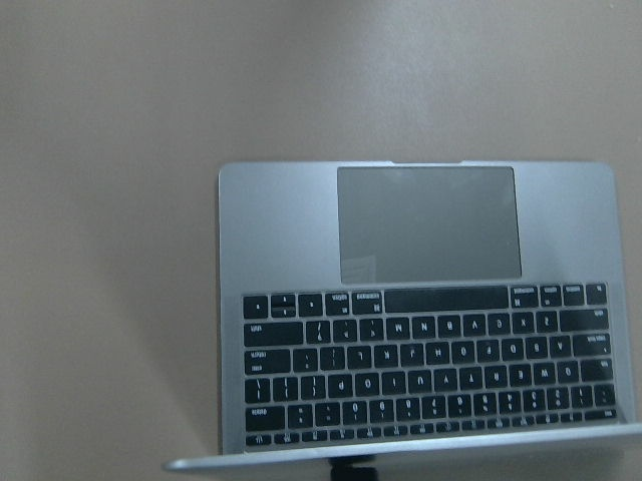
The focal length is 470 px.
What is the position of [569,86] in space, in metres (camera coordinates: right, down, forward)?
(0.202, -0.128, 0.379)

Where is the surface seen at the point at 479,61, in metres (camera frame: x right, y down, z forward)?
(0.126, -0.145, 0.372)

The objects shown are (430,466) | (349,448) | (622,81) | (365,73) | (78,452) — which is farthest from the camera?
(622,81)

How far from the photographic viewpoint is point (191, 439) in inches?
12.56

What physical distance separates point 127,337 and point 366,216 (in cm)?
18.7

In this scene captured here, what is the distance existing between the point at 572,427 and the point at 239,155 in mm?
316

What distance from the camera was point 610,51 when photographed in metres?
0.39

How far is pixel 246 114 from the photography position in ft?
1.13

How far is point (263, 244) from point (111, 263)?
0.346ft

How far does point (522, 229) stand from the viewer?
1.156ft

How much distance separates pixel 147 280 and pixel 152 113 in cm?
12.0

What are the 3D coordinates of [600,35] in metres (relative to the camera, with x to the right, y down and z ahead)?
(0.233, -0.174, 0.387)

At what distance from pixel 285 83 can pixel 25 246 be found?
0.708ft

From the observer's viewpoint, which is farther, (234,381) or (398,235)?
(398,235)

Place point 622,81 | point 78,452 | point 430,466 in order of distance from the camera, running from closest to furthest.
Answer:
point 78,452
point 430,466
point 622,81

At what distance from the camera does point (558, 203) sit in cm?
35.8

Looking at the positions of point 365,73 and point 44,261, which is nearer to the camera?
point 44,261

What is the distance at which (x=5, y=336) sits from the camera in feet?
1.02

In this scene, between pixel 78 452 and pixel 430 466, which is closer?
pixel 78 452

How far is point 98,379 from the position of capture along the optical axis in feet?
1.04

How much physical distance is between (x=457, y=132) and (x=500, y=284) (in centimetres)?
12.1

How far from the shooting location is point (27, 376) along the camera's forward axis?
31.1 cm

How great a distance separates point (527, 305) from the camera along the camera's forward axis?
1.136 ft
